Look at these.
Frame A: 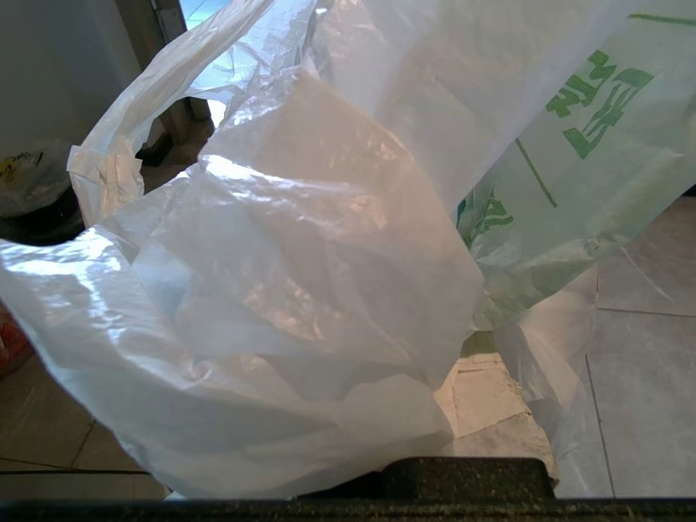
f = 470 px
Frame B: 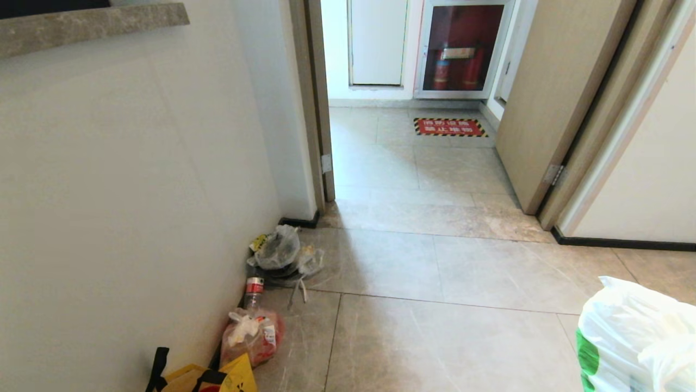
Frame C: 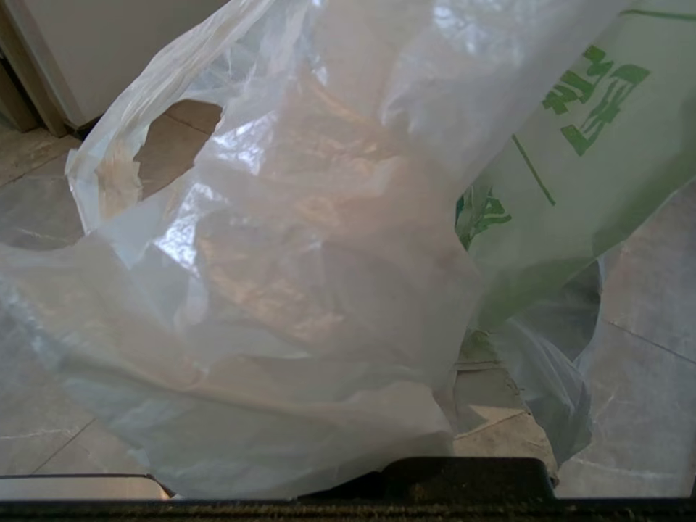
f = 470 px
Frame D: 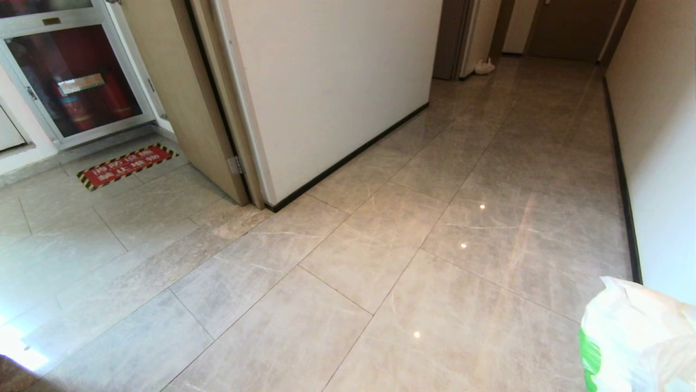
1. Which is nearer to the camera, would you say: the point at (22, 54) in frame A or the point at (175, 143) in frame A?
The point at (22, 54) in frame A
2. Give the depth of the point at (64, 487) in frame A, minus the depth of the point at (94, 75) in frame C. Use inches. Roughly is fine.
-23 inches
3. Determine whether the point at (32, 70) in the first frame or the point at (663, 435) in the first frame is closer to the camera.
The point at (663, 435) in the first frame
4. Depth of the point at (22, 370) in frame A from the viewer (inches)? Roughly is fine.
34 inches
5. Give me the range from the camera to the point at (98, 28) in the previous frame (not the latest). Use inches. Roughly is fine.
50 inches
